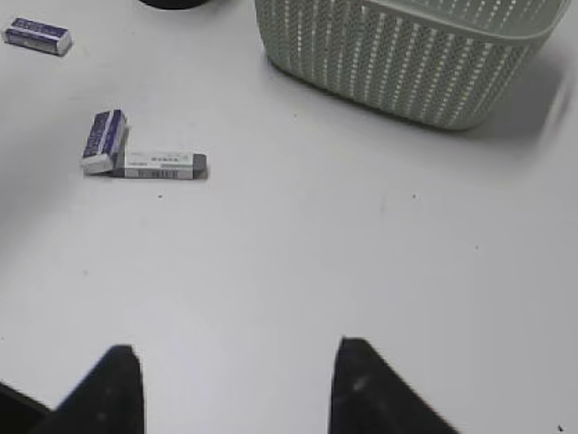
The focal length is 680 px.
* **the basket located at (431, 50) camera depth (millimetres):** 418
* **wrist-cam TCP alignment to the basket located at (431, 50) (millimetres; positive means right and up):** 123, 13
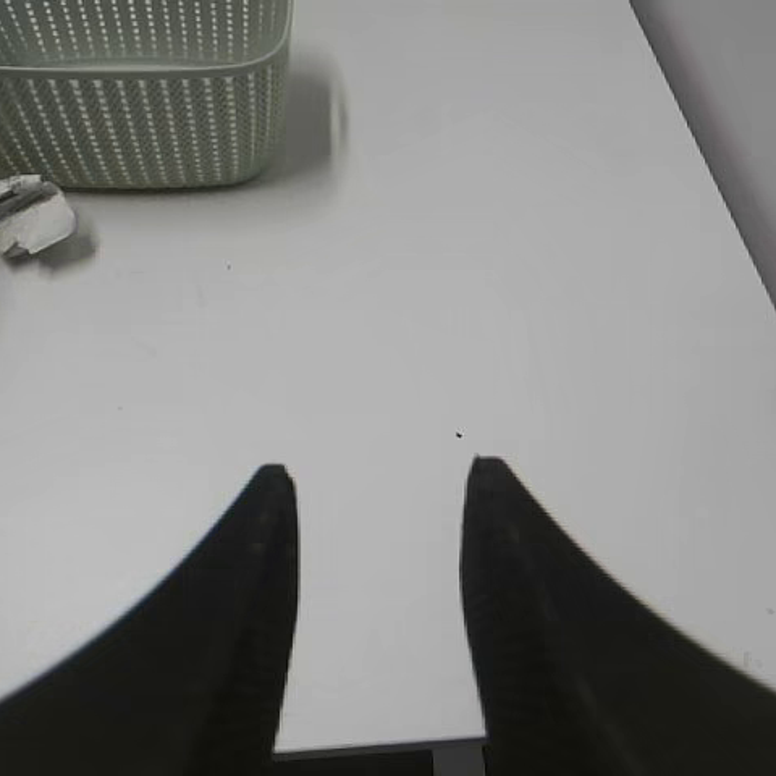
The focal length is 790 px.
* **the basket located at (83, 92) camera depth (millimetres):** 415
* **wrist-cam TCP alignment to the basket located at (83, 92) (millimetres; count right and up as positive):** -150, 27
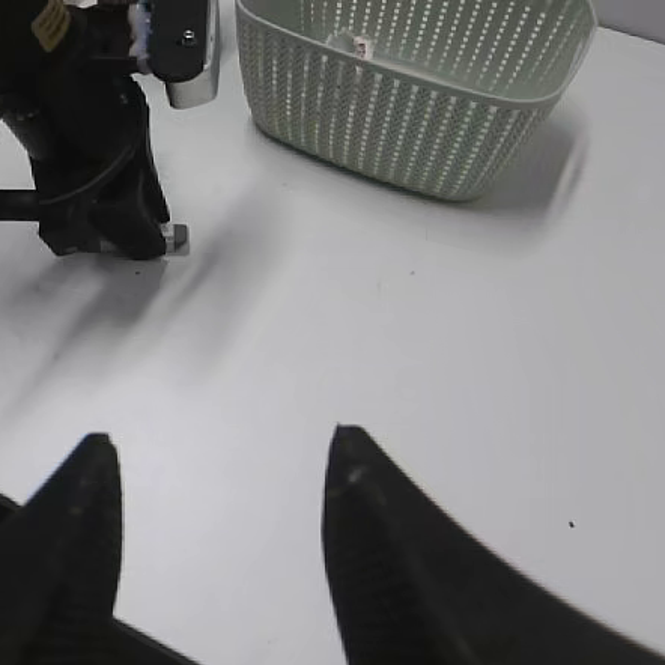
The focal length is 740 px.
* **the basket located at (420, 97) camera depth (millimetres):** 412
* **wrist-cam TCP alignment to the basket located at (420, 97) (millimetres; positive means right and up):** 114, 22
